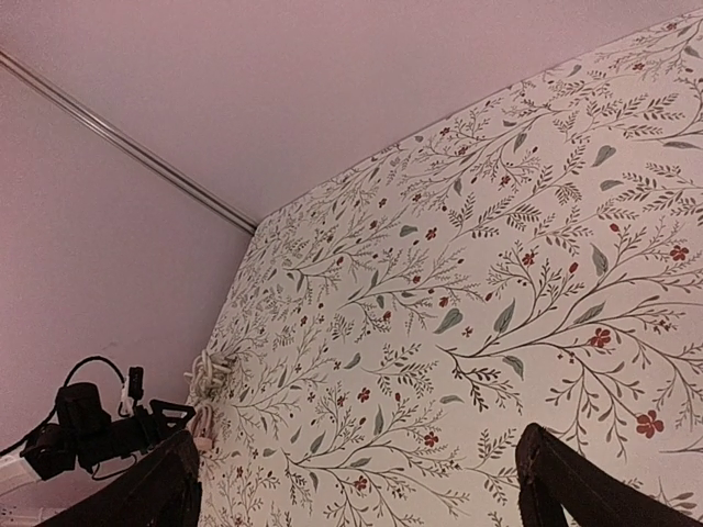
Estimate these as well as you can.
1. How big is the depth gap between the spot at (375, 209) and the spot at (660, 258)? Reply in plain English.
About 350 millimeters further away.
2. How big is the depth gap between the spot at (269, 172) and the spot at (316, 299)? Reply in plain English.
About 243 millimeters further away.
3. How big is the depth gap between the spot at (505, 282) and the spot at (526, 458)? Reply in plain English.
About 238 millimeters further away.
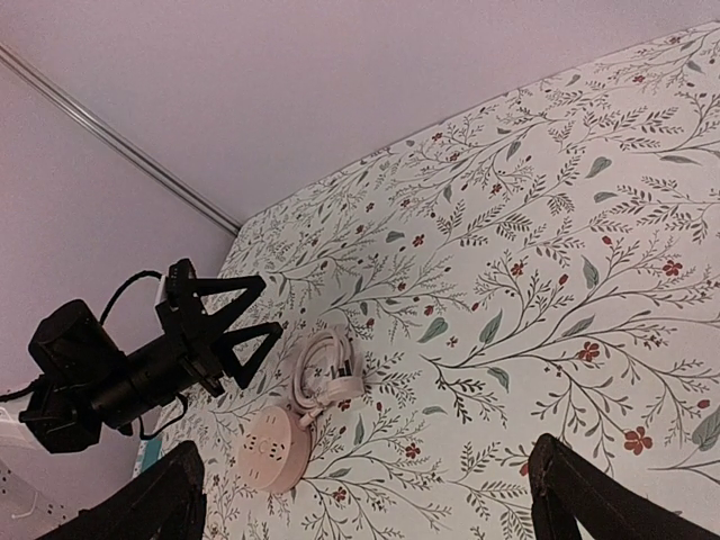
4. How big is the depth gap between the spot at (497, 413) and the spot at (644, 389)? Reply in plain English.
About 69 millimeters further away.
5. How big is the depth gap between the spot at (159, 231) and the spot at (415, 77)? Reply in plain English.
About 338 millimeters further away.
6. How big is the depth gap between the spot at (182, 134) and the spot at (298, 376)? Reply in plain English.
About 282 millimeters further away.
